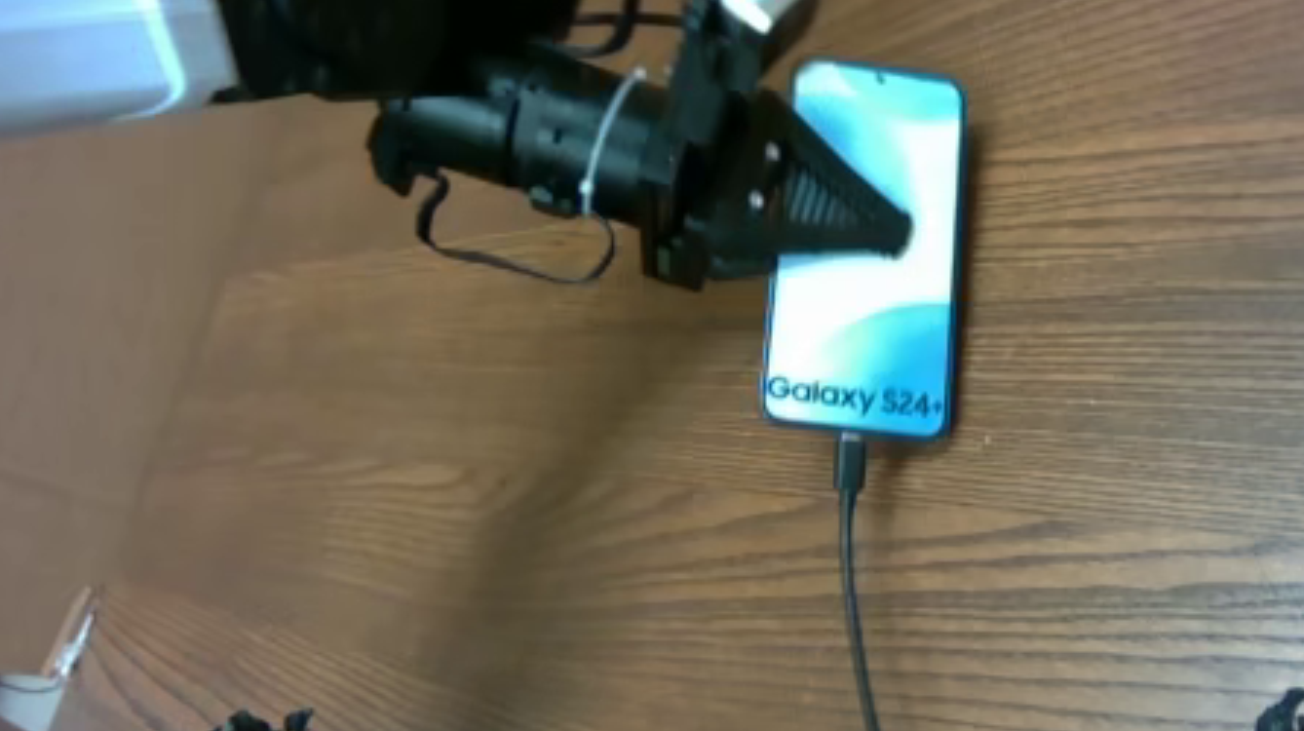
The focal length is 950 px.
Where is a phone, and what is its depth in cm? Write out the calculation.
Location: (861, 308)
Edge pixels: (854, 426), (886, 68)
Size in pixels = √((886 - 854)² + (426 - 68)²) = 359 px
Real size ≈ 14.5 cm
Depth = focal length × real size / size in pixels = 950 × 14.5 / 359 = 38.4 cm
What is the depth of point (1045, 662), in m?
0.333
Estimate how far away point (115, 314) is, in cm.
82.0
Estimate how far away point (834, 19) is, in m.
0.511
